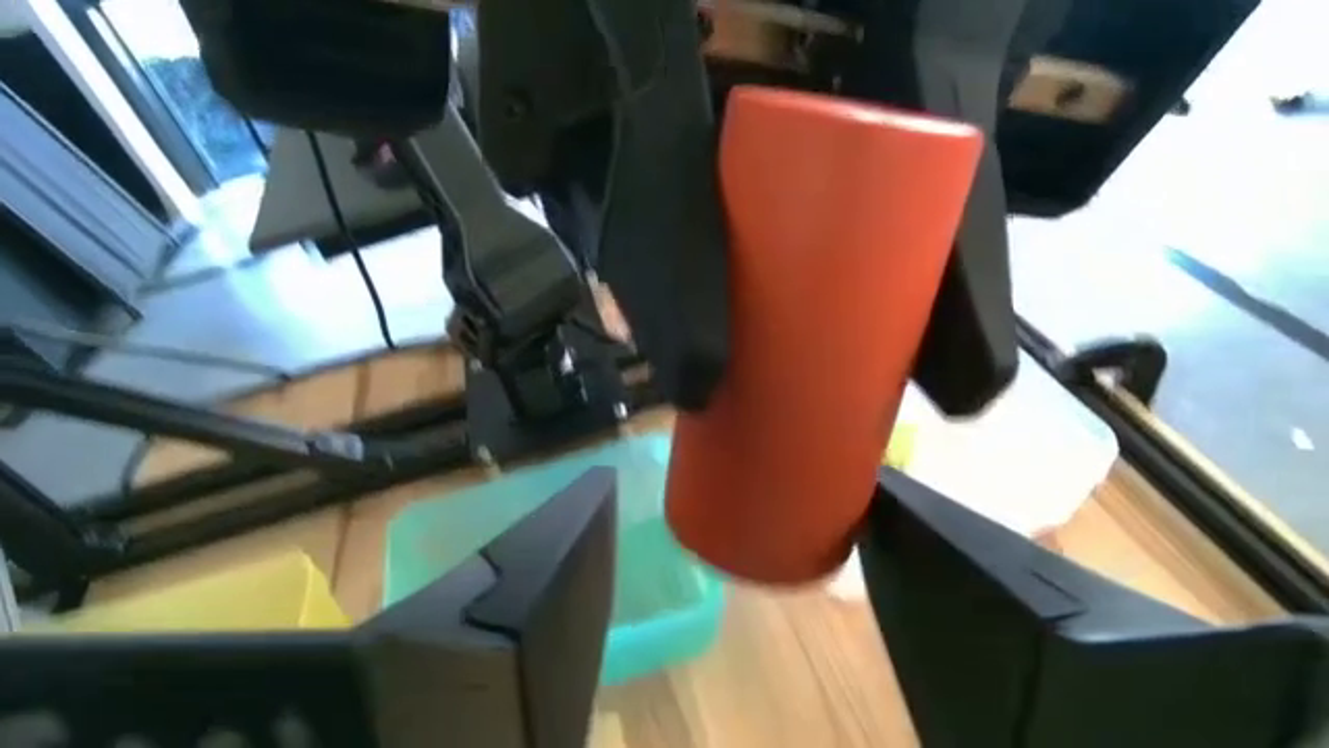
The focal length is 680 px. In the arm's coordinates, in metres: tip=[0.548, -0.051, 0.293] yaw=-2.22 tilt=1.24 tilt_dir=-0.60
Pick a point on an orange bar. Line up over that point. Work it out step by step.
Orange bar: pixel (846, 175)
Spot straight below the gripper: (741, 490)
Error right in the image ≈ 0.015 m
Error up in the image ≈ -0.006 m, ignoring height (the point only appears above the landing spot because of the viewpoint)
Image right, in the arm's axes = (cos(yaw), sin(yaw)) = (cos(-2.22), sin(-2.22)) = (-0.605, -0.797)
Image up, in the arm's axes = (-sin(yaw), cos(yaw)) = (0.797, -0.605)
Move = error right × image right + error up × image up = 0.015 × (-0.605, -0.797) + (-0.006) × (0.797, -0.605) = (-0.014, -0.008) m
Target = tip + move = (0.548, -0.051) + (-0.014, -0.008) = (0.534, -0.059) m
Distance to move = √((-0.014)² + (-0.008)²) = 0.016 m
Already lined up (within 0.02 m)? 0.016 < 0.02, so yes
